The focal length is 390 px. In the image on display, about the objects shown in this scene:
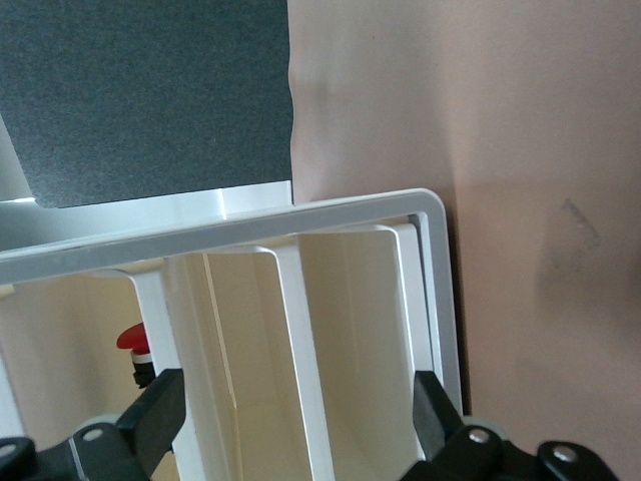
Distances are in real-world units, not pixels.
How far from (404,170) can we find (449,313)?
0.098 meters

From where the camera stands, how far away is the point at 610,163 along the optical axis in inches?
4.81

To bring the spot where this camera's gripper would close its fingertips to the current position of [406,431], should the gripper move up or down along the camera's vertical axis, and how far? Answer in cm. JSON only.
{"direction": "down", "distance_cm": 5.6}

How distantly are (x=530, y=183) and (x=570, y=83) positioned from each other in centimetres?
3.9

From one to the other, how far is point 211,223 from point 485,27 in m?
0.147

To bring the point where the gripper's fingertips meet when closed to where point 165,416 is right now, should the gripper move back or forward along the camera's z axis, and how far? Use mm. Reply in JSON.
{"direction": "back", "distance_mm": 30}

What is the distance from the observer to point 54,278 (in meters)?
0.167

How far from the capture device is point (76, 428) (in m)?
0.212

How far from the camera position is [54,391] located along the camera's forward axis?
0.197 metres

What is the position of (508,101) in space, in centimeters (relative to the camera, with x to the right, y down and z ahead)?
(7.7, -5.9, 16.0)

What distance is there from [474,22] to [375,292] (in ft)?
0.511

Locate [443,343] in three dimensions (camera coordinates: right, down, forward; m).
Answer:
(0.067, 0.055, 0.217)

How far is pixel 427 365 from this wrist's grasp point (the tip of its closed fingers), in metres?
0.090

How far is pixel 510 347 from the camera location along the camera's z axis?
182 millimetres

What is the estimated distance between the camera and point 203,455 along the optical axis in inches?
7.67

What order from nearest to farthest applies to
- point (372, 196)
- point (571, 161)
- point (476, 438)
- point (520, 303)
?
point (476, 438) → point (571, 161) → point (520, 303) → point (372, 196)

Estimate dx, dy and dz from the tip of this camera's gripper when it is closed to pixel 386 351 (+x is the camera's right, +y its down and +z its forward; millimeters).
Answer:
(51, 6, 86)

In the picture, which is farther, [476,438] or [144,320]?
[144,320]

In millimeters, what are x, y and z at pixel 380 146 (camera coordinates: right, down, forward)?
(42, -73, 289)

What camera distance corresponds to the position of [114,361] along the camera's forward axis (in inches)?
10.28

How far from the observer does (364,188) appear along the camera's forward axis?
1.096 ft

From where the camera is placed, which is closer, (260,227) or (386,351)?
(260,227)

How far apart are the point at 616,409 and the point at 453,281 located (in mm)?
99

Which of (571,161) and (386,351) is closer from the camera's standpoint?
(571,161)

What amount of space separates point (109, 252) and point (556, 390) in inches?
7.81

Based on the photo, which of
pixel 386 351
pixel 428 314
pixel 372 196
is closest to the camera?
pixel 372 196

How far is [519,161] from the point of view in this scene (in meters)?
0.159
